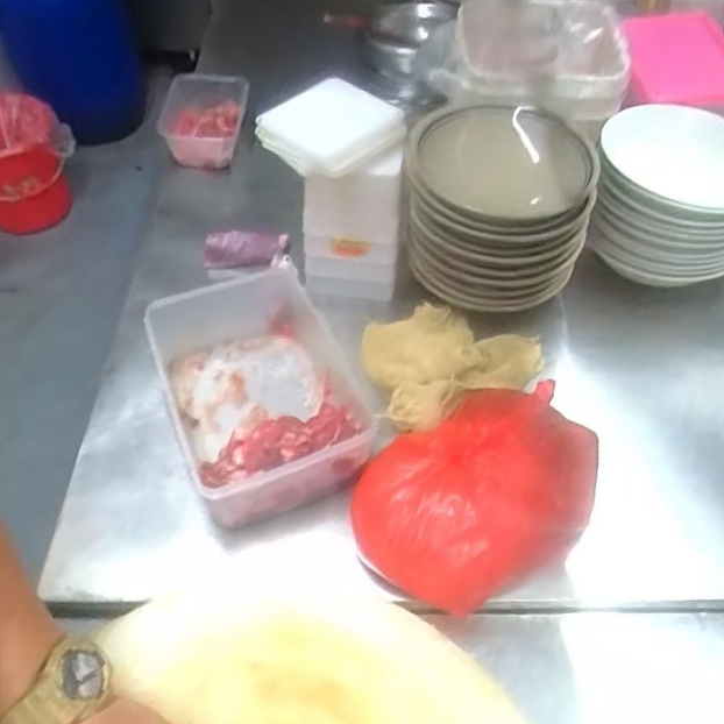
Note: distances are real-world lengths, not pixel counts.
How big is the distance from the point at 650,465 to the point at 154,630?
49.1 cm

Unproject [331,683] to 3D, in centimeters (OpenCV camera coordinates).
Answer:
(-2.3, 23.8, 49.5)

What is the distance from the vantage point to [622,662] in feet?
1.890

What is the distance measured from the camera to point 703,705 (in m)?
0.554

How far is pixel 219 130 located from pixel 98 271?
117.6 centimetres

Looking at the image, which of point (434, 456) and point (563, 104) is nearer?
point (434, 456)

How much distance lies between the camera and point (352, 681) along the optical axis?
496 millimetres

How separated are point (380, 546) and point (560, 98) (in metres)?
0.549

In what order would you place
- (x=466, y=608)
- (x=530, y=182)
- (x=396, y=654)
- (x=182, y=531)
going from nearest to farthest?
(x=396, y=654), (x=466, y=608), (x=182, y=531), (x=530, y=182)

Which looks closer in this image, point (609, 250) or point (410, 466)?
point (410, 466)

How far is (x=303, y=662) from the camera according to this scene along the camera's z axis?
0.504 meters

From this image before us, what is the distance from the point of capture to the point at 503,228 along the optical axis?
2.159ft

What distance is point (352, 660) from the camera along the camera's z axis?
19.82 inches

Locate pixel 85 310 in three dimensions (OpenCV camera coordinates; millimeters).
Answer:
(-828, -155, 2006)

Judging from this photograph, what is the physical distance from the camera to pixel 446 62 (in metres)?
0.855

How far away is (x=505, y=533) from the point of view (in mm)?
547

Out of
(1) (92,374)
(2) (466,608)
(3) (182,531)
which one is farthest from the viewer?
(1) (92,374)

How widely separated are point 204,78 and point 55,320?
1.225 m

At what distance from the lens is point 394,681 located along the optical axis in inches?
19.41

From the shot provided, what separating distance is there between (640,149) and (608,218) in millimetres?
114

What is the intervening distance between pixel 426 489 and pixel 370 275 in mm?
312

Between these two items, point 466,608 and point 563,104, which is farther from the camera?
point 563,104

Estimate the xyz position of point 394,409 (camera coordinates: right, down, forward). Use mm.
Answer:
(34, 50, 705)
